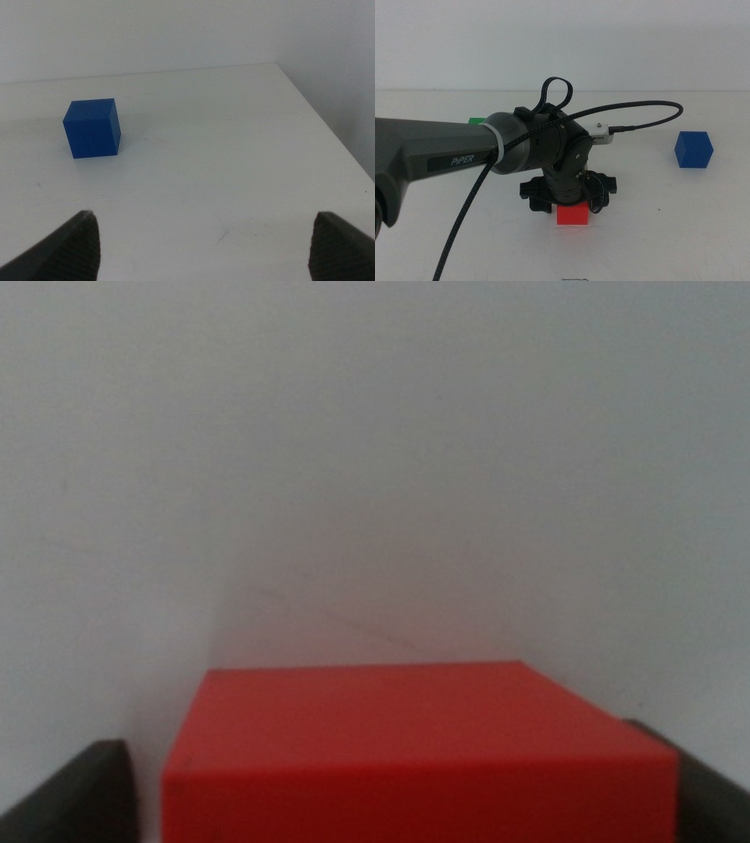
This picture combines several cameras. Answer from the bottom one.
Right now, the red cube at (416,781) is 3.7 centimeters from the gripper tips.
